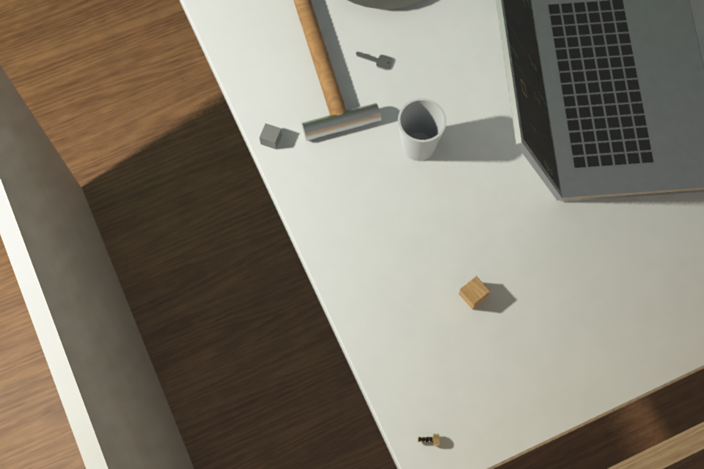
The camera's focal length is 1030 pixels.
(1) Which one's nearer, the point at column 112, row 238 or the laptop at column 606, row 94?
[A] the laptop at column 606, row 94
[B] the point at column 112, row 238
Solution: [A] the laptop at column 606, row 94
(2) Between the bolt at column 430, row 439 and the point at column 240, row 151, how much farther out is the latter?
[A] 0.18 metres
[B] 0.81 metres
[C] 0.38 metres
Solution: [B] 0.81 metres
(3) How far is the hammer at column 329, row 84 from me, looking through this camera?
[A] 1.02 metres
[B] 1.46 metres
Solution: [B] 1.46 metres
(4) The cup at column 421, row 127: less than 3 metres from camera?
[A] Yes
[B] No
Solution: [A] Yes
(5) Looking at this photo, what's the depth of the point at column 169, row 236?
[A] 3.22 metres
[B] 1.31 metres
[C] 5.06 metres
[D] 2.05 metres
Solution: [D] 2.05 metres
(6) Using depth, how far is the laptop at column 606, row 94 from the bolt at column 430, row 439?
[A] 1.07 metres
[B] 2.06 metres
[C] 0.55 metres
[D] 3.97 metres
Solution: [C] 0.55 metres
(7) what's the real distance the cup at column 421, row 127 to the hammer at column 329, row 84
[A] 0.02 metres
[B] 0.14 metres
[C] 0.07 metres
[D] 0.03 metres
Solution: [B] 0.14 metres
(8) Which is closer to the camera if you compare the point at column 584, row 172 and the point at column 136, row 234?
[A] the point at column 584, row 172
[B] the point at column 136, row 234
Solution: [A] the point at column 584, row 172
